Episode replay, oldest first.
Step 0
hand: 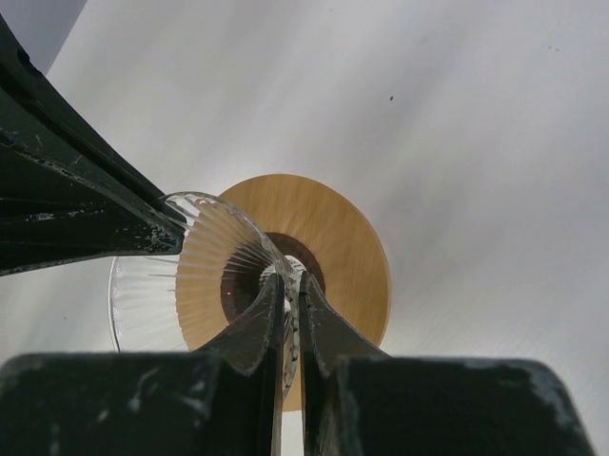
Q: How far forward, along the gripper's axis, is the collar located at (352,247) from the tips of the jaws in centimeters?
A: 2.4 centimeters
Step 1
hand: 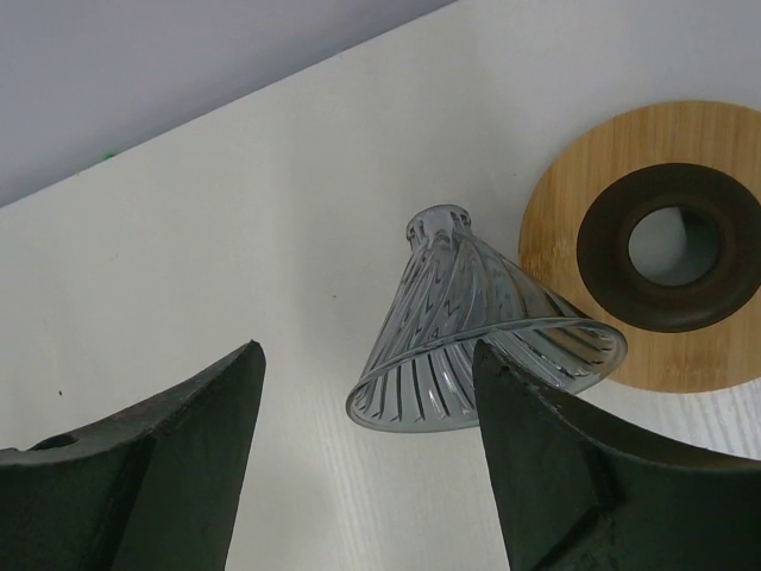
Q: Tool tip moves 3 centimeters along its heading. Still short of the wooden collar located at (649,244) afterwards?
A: yep
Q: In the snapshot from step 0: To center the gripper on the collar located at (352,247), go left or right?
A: right
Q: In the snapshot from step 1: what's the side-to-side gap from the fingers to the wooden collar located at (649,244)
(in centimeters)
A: right: 12.1 centimeters
